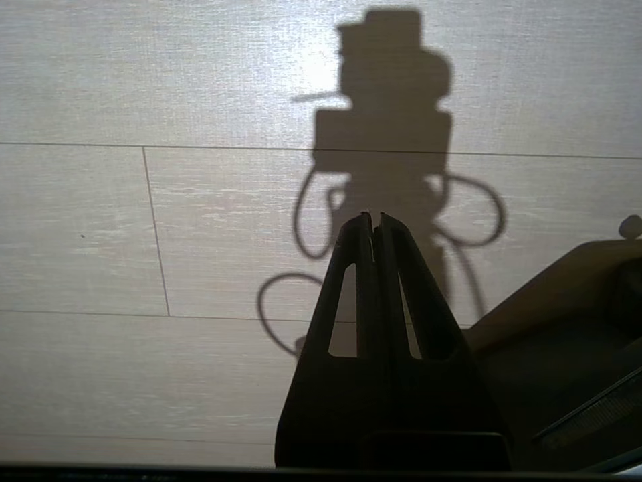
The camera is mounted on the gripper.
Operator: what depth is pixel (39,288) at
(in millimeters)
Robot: About 518 millimeters.
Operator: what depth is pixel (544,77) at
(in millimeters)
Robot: About 399 millimeters.
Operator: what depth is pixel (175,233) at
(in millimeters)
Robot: About 482 millimeters.
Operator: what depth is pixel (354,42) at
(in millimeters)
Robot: About 399 millimeters.
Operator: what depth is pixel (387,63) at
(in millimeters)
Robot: About 404 millimeters.
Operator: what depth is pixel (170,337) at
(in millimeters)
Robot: About 533 millimeters.
